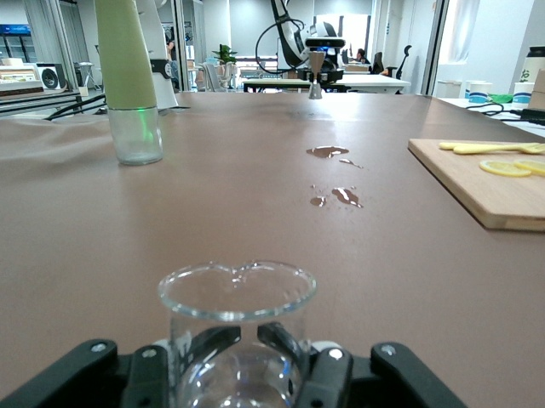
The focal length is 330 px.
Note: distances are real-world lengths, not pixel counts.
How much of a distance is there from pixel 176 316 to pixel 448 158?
1.431ft

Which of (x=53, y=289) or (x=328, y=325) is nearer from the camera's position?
(x=328, y=325)

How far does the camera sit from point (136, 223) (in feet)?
1.062

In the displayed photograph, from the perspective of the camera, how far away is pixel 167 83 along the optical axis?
0.990m

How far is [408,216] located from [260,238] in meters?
0.158

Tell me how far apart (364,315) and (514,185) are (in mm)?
292

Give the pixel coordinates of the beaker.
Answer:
(236, 323)

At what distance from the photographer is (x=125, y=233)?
0.305m

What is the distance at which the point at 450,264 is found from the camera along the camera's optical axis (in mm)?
259

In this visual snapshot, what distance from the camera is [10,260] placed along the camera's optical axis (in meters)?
0.263

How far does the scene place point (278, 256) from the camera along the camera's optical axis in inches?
10.66

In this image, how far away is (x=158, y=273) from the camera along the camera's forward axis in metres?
0.249

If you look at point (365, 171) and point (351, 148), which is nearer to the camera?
point (365, 171)

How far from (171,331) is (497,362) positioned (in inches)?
7.31

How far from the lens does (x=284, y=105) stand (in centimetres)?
112.9

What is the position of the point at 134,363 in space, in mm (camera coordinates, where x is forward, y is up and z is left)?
(107, -52, 46)

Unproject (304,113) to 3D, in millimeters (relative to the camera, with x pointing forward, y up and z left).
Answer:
(989, 276, -89)

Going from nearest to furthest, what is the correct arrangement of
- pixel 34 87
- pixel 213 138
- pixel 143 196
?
1. pixel 143 196
2. pixel 213 138
3. pixel 34 87
